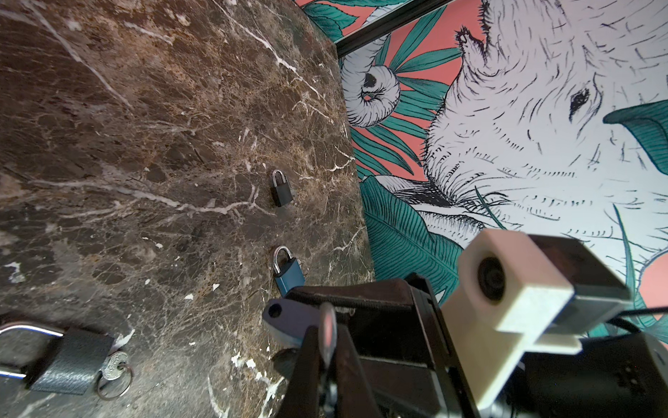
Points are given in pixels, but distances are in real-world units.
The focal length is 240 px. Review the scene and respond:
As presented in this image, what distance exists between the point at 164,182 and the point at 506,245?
262 millimetres

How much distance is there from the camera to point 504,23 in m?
0.541

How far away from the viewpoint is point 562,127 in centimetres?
51.7

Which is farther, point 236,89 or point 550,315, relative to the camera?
point 236,89

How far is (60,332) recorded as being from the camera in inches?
5.90

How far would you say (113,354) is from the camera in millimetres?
173

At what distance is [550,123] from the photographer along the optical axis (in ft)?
1.724

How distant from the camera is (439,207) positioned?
645mm

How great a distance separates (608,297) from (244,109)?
0.356 meters

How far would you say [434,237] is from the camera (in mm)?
661

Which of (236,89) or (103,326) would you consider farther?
(236,89)

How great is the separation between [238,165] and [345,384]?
0.924 ft

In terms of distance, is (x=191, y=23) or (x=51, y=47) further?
(x=191, y=23)

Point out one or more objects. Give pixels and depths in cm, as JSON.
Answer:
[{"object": "black lock", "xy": [282, 190], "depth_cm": 35.4}, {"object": "silver key", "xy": [113, 366], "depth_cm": 17.1}, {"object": "grey lock", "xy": [69, 359], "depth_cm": 14.8}]

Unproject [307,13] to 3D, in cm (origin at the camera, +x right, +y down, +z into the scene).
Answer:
(-6.5, -44.2, 56.2)

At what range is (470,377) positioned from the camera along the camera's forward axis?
135mm

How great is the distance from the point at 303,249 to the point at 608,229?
0.610 m

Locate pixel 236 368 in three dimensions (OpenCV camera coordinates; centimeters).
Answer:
(-10.7, 16.3, 26.5)
